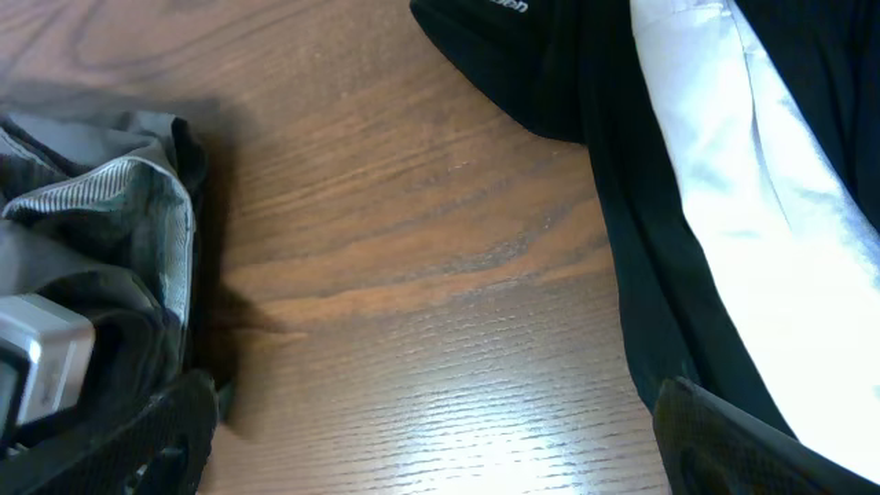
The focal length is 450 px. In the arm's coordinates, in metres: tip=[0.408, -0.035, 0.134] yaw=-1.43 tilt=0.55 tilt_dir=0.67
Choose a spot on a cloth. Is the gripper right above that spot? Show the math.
Cloth: pixel (774, 217)
Spot straight below the gripper: (519, 324)
Gap right in the picture ≈ 0.108 m
Gap up in the picture ≈ 0.051 m
Picture right, in the arm's axes = (cos(yaw), sin(yaw)) = (cos(-1.43), sin(-1.43)) = (0.140, -0.990)
Picture up, in the arm's axes = (-sin(yaw), cos(yaw)) = (0.990, 0.140)
Move = gap right × picture right + gap up × picture up = 0.108 × (0.140, -0.990) + 0.051 × (0.990, 0.140) = (0.066, -0.100) m
New position = tip + move = (0.408, -0.035) + (0.066, -0.100) = (0.474, -0.135) m
Length of the move = √(0.066² + (-0.100)²) = 0.120 m
Lined up (within 0.02 m)? 0.120 ≥ 0.02, so no
